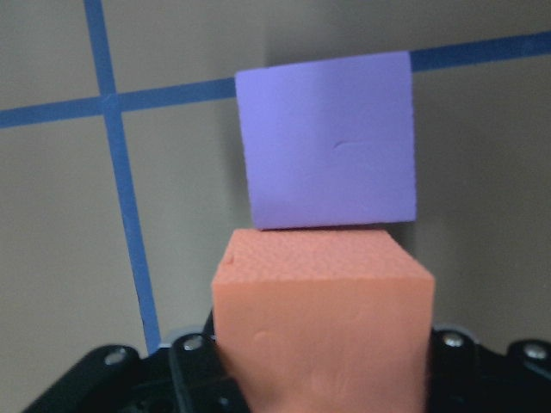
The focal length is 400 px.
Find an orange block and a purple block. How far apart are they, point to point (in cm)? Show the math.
Orange block: at (324, 331), depth ~ 11.0 cm
Purple block: at (327, 151), depth ~ 13.8 cm
Offset in the image plane ~ 5.4 cm
Depth offset = 13.8 - 11.0 = 2.8 cm
Distance = sqrt(offset in the image plane**2 + depth offset**2) = sqrt(5.4**2 + 2.8**2) = 6.1 cm
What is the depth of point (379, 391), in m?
0.113
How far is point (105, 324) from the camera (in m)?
0.224
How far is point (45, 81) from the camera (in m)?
0.212
